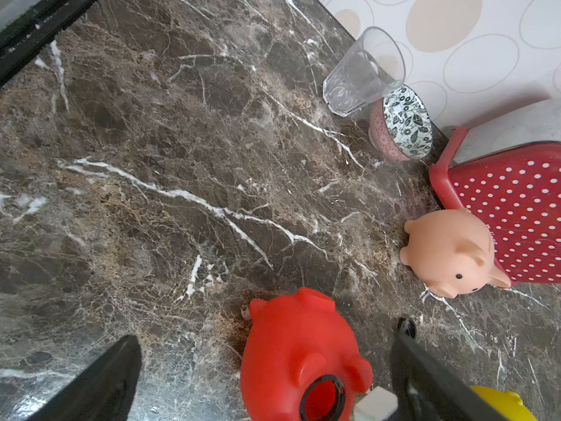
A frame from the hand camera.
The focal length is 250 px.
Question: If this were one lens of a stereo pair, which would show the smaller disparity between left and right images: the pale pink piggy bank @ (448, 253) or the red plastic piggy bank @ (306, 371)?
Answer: the pale pink piggy bank

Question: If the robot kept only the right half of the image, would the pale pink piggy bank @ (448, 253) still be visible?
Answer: yes

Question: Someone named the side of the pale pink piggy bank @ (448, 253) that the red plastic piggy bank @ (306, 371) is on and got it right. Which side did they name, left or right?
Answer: left

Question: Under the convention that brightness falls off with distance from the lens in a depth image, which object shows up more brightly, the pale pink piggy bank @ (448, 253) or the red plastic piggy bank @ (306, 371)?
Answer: the red plastic piggy bank

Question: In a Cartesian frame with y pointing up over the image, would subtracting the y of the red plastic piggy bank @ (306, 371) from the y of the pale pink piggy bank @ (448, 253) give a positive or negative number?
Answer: positive

